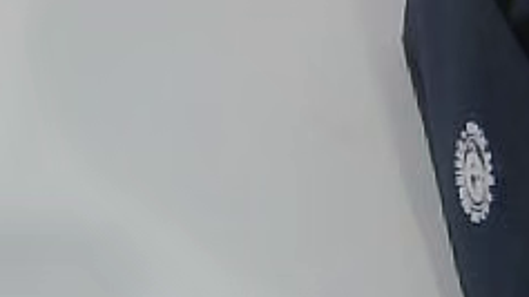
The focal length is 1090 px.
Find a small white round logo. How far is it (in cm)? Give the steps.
Pixel: (476, 179)
Opposite edges: (475, 123), (475, 222)
Apparent span = 222 - 123 = 99 px
Physical span: about 3.3 cm
Depth = focal length * physical span / apparent span = 1090 * 3.3 / 99 = 36.3 cm
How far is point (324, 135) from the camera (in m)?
0.454
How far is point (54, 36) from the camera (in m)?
0.486
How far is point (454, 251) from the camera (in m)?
0.404
